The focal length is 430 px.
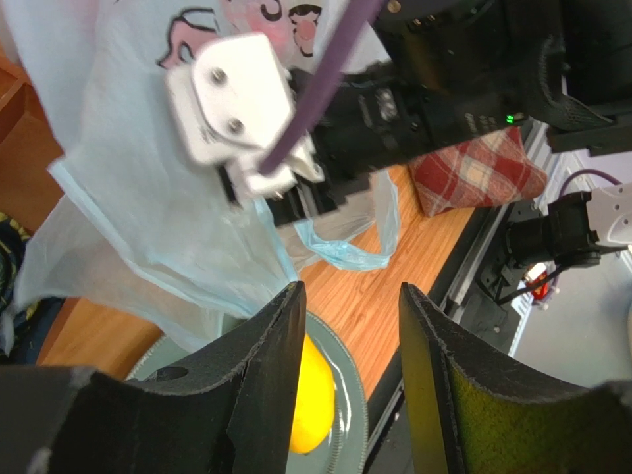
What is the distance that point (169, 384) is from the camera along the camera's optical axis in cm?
6.8

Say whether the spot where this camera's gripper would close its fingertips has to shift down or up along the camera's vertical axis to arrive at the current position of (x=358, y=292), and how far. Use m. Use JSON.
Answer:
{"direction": "down", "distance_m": 0.037}

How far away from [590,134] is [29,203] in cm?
34.1

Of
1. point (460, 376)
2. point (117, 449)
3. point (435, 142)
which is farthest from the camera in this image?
point (435, 142)

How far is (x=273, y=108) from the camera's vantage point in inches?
6.83

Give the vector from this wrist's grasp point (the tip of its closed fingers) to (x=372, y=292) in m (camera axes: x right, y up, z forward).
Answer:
(0.047, -0.038, 0.300)

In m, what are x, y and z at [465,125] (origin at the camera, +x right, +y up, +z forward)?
(0.075, 0.055, 0.207)

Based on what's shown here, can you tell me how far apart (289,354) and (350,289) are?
32.8cm

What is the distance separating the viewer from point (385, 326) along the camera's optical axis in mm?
450

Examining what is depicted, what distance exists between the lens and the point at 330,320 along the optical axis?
16.34 inches

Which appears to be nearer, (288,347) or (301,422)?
(288,347)

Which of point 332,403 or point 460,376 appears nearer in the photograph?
point 460,376

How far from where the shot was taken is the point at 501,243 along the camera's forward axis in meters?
0.574

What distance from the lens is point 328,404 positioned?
0.335 meters

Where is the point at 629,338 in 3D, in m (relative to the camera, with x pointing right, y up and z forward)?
(0.572, -0.186, 0.723)

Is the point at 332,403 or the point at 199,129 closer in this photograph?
the point at 199,129

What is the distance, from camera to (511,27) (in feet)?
0.512

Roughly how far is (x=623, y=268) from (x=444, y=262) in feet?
1.674

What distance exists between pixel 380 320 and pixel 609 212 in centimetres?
27.6

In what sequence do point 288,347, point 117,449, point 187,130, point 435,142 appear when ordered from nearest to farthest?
point 117,449, point 288,347, point 187,130, point 435,142

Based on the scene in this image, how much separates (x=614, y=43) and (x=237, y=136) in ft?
0.508

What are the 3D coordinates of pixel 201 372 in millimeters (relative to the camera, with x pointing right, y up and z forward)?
(-20, -23, 75)

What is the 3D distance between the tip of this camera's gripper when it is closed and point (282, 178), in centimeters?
6.3

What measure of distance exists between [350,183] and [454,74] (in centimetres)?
9.0

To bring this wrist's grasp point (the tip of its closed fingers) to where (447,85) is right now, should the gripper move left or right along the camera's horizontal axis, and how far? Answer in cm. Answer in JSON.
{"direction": "right", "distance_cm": 4.4}

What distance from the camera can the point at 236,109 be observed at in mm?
169

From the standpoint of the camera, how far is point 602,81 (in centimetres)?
16.6
